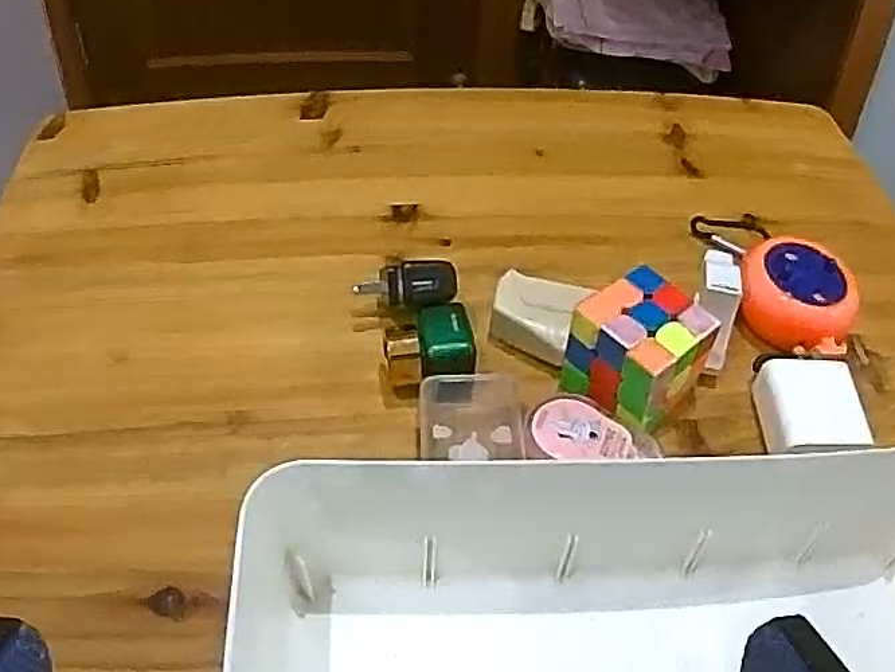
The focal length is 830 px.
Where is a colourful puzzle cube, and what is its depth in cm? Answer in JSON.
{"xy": [636, 347], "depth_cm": 37.5}
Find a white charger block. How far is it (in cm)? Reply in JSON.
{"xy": [806, 402], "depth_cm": 38.4}
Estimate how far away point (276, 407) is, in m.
0.43
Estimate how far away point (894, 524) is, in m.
0.34
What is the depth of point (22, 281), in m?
0.49
